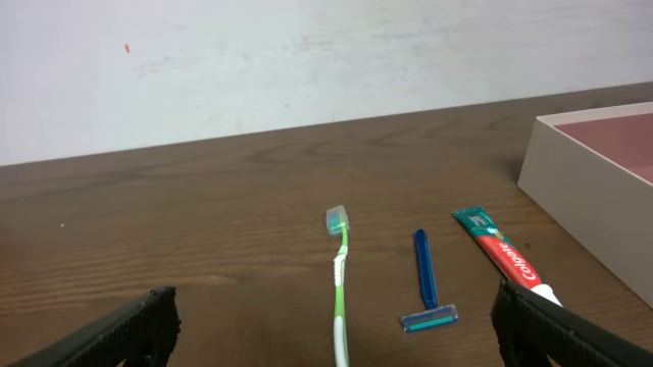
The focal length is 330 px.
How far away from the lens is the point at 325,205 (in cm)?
41.2

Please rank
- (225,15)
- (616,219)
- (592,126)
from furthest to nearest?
(225,15)
(592,126)
(616,219)

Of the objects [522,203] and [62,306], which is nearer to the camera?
[62,306]

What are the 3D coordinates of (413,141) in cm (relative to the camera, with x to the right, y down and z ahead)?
(13.7, -6.9, 53.5)

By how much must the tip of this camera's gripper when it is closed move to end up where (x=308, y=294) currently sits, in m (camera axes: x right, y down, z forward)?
(-0.017, 0.066, 0.206)

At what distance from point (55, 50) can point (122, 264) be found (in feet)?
1.224

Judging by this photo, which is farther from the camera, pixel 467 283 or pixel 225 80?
pixel 225 80

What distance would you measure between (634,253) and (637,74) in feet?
2.007

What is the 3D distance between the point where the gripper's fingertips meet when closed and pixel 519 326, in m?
0.049

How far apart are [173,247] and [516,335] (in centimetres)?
36.5

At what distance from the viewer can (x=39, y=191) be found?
19.68 inches

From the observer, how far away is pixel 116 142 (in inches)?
23.08

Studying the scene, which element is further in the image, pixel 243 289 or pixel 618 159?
pixel 618 159

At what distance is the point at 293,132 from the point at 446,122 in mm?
273

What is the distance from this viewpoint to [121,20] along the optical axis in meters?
0.485

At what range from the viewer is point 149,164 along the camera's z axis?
54.0cm

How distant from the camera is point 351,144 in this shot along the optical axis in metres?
0.542

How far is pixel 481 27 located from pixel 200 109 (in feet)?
1.656

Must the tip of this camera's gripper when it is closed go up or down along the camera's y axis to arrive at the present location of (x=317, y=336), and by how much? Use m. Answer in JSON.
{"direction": "down", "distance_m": 0.089}

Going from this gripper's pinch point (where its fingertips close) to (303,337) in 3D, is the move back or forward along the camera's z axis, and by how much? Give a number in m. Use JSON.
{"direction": "forward", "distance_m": 0.170}

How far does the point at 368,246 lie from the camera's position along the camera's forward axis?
1.136 feet

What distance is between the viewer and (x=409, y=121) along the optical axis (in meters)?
0.597

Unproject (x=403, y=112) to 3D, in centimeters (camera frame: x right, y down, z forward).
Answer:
(14.3, -13.7, 63.5)

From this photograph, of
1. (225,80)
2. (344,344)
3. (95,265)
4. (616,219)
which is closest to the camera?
(344,344)

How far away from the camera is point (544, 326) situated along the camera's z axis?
7.0cm

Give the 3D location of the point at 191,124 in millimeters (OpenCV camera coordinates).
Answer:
(-245, -106, 588)

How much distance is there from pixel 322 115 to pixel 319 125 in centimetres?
2.0
